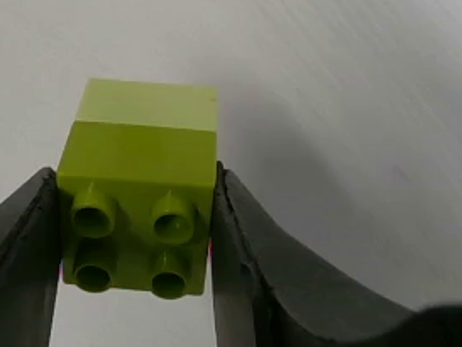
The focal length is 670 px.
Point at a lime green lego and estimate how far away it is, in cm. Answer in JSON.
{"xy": [137, 170], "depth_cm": 13.3}
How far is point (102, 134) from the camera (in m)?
0.14
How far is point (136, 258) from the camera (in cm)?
13.9
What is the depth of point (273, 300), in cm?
7.7
